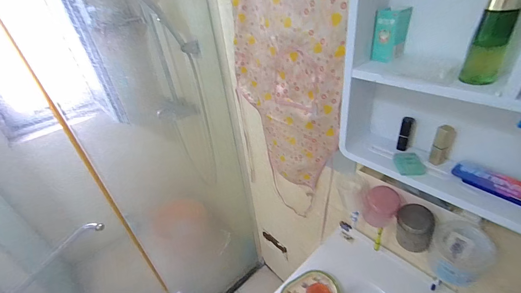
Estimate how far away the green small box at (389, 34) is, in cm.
44.9
